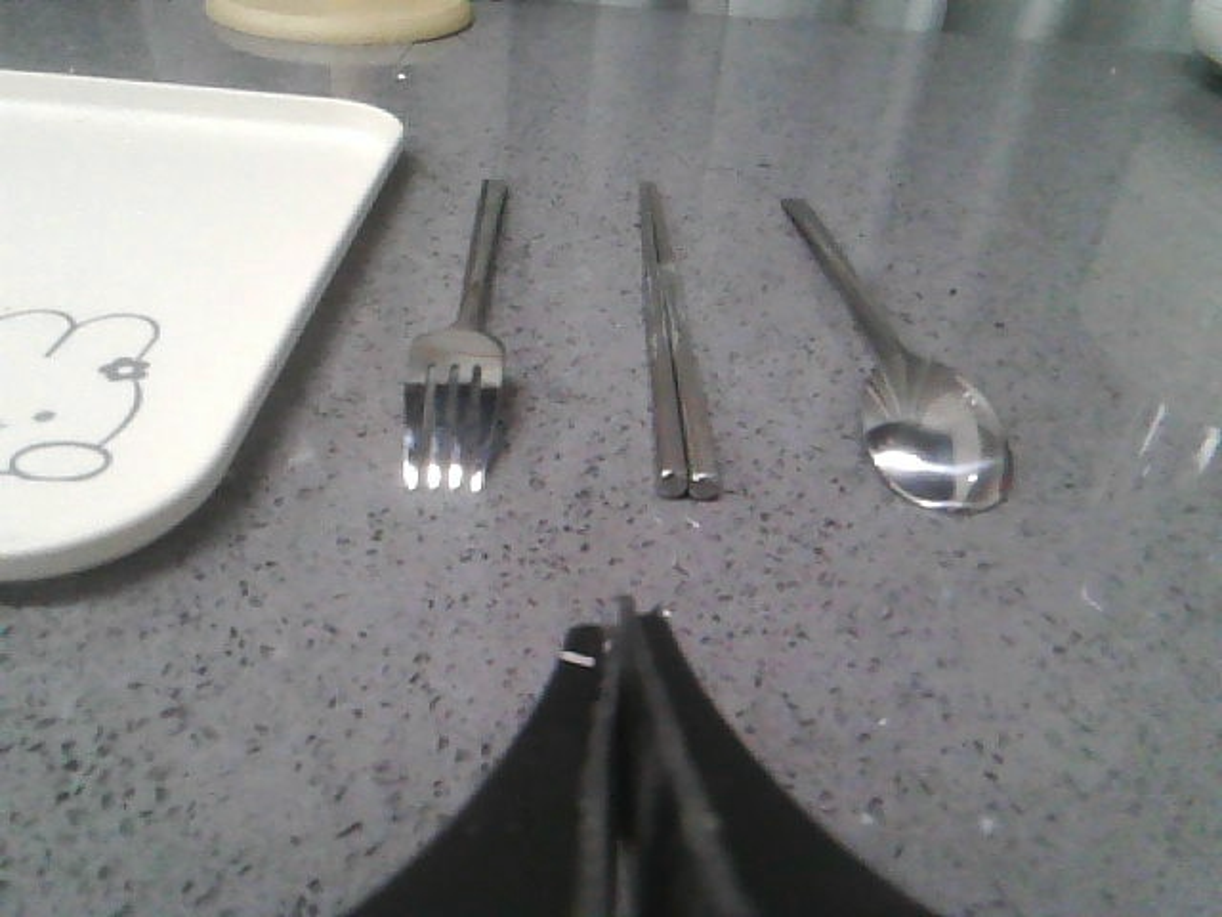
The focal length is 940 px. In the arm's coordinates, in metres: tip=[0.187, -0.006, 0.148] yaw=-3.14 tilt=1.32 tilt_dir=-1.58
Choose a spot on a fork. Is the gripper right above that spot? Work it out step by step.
Fork: at (461, 365)
Going straight down, the gripper lands at: (619, 890)
Gap right in the picture ≈ -0.038 m
Gap up in the picture ≈ 0.121 m
Picture right, in the arm's axes = (cos(yaw), sin(yaw)) = (cos(-3.14), sin(-3.14)) = (-1.000, -0.002)
Picture up, in the arm's axes = (-sin(yaw), cos(yaw)) = (0.002, -1.000)
Move = gap right · picture right + gap up · picture up = -0.038 · (-1.000, -0.002) + 0.121 · (0.002, -1.000) = (0.038, -0.121) m
Goal = tip + move = (0.187, -0.006) + (0.038, -0.121) = (0.225, -0.127) m
Distance to move = √(0.038² + (-0.121)²) = 0.127 m
Lined up (within 0.02 m)? 0.127 ≥ 0.02, so no
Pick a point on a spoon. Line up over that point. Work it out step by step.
Spoon: at (907, 383)
Going straight down, the gripper lands at: (619, 890)
Gap right in the picture ≈ 0.082 m
Gap up in the picture ≈ 0.148 m
Picture right, in the arm's axes = (cos(yaw), sin(yaw)) = (cos(-3.14), sin(-3.14)) = (-1.000, -0.002)
Picture up, in the arm's axes = (-sin(yaw), cos(yaw)) = (0.002, -1.000)
Move = gap right · picture right + gap up · picture up = 0.082 · (-1.000, -0.002) + 0.148 · (0.002, -1.000) = (-0.082, -0.148) m
Goal = tip + move = (0.187, -0.006) + (-0.082, -0.148) = (0.105, -0.154) m
Distance to move = √((-0.082)² + (-0.148)²) = 0.169 m
Lined up to begin with (within 0.02 m)? 0.169 ≥ 0.02, so no
